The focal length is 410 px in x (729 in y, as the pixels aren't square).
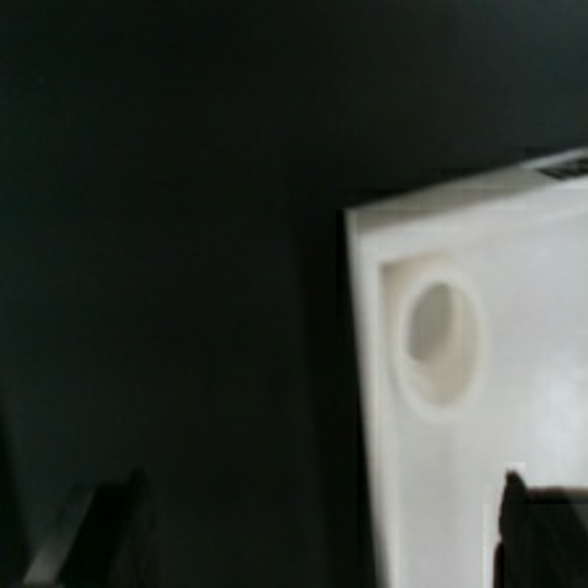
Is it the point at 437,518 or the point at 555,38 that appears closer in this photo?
the point at 555,38

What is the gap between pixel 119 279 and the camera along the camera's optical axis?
0.164 metres

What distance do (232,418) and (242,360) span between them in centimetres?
1.5

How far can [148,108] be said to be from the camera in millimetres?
155

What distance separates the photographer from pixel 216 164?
0.158 meters

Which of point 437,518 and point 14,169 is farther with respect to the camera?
point 437,518

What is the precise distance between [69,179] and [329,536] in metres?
0.131

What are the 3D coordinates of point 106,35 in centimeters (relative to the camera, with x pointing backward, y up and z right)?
(-15.1, 5.2, -7.0)

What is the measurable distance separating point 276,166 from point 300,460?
0.226 feet

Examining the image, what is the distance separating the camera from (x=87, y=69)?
153 millimetres

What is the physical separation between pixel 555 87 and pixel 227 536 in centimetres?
16.3

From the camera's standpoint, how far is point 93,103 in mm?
154

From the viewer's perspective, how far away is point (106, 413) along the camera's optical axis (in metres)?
0.170

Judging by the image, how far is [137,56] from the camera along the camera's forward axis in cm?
15.3

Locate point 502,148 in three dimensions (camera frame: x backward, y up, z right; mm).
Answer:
(-155, 30, 76)

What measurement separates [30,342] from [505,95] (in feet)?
0.619

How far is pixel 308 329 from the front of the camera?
165 mm

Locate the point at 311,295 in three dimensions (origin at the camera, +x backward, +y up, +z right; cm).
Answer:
(-16.3, -0.1, 0.5)

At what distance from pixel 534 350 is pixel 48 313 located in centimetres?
19.0

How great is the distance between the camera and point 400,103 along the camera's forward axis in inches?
5.99
